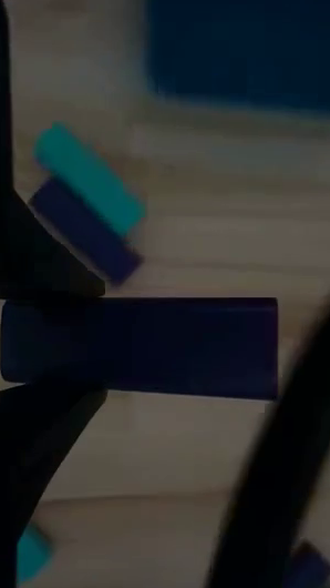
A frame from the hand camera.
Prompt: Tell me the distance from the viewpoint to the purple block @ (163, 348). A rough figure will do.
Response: 9 cm

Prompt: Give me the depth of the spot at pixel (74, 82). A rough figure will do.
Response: 23 cm

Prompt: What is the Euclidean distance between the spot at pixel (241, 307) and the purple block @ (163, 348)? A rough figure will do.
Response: 2 cm

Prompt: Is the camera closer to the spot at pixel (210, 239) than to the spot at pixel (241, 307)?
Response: no

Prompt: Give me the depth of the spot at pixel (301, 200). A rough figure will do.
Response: 27 cm

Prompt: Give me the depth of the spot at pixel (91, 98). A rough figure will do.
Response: 23 cm

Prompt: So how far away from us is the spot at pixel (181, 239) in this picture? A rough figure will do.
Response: 25 cm

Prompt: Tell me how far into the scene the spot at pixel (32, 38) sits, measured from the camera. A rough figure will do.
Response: 23 cm

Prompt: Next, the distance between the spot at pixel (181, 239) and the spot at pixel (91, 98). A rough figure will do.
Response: 11 cm

